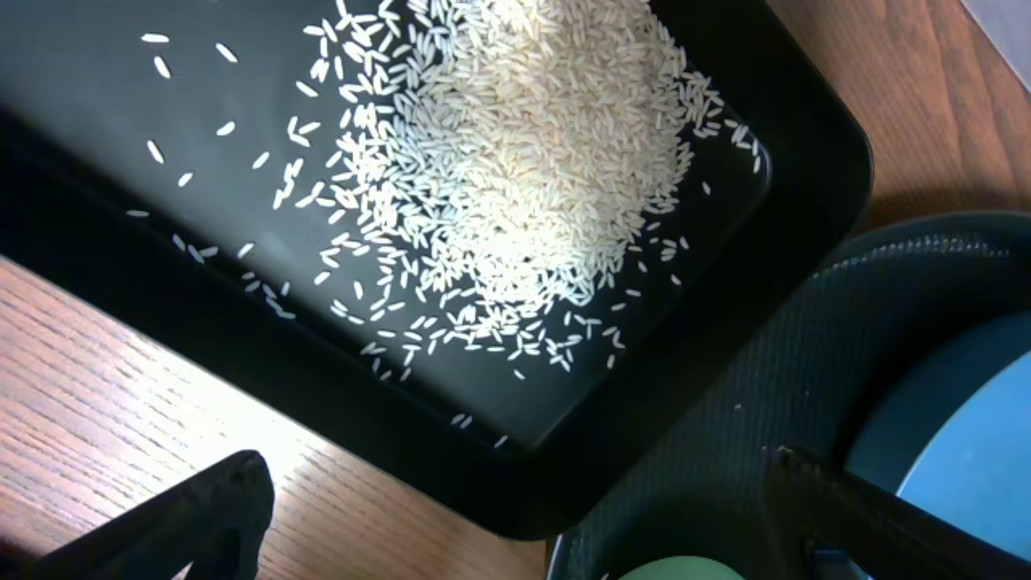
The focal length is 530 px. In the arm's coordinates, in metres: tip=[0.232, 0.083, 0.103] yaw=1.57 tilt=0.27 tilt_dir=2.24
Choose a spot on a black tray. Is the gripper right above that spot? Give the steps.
Black tray: at (87, 102)
Where the gripper would land: (457, 297)
Gap right in the image ~ -0.110 m
Gap up in the image ~ 0.069 m
Image right, in the arm's axes = (cos(yaw), sin(yaw)) = (cos(1.57), sin(1.57)) = (0.001, 1.000)
Image up, in the arm's axes = (-sin(yaw), cos(yaw)) = (-1.000, 0.001)
Move = gap right * image right + gap up * image up = -0.110 * (0.001, 1.000) + 0.069 * (-1.000, 0.001) = (-0.069, -0.110) m
New position = tip + move = (0.232, 0.083) + (-0.069, -0.110) = (0.163, -0.027) m
Distance to move = sqrt((-0.069)**2 + (-0.110)**2) = 0.130 m
Lined up (within 0.02 m)? 0.130 >= 0.02, so no
